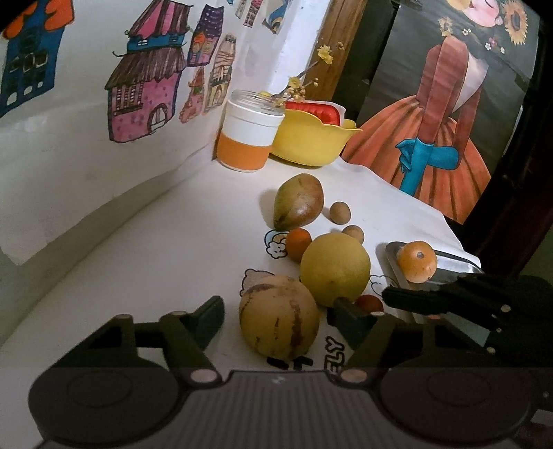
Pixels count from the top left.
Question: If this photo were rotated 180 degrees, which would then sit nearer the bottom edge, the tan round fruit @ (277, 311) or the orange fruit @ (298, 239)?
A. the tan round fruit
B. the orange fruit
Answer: B. the orange fruit

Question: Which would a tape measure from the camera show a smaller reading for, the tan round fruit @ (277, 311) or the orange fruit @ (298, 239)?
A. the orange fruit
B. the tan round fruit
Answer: B. the tan round fruit

